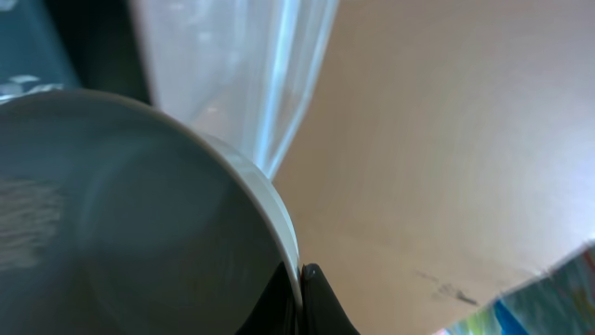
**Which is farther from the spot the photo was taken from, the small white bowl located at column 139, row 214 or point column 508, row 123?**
point column 508, row 123

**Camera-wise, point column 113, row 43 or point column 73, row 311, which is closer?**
point column 73, row 311

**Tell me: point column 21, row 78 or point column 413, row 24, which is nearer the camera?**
point column 21, row 78

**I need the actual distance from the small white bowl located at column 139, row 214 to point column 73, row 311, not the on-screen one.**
roughly 4.2 cm

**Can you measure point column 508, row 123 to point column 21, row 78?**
roughly 64.7 cm

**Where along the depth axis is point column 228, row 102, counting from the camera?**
roughly 39.7 cm

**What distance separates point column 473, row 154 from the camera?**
roughly 59.8 cm

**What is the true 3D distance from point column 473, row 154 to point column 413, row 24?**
roughly 28.7 cm

